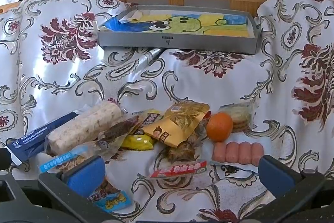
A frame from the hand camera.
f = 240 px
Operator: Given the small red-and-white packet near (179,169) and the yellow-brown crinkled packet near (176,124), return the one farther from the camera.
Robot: That's the yellow-brown crinkled packet.
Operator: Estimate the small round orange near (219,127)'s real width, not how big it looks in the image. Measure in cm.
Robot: Close to 3.4 cm.
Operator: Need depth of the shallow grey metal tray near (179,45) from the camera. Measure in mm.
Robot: Maybe 476 mm.
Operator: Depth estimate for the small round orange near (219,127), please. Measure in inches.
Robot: Approximately 11.3 in.
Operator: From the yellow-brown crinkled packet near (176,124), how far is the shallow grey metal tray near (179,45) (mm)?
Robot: Estimated: 238 mm.
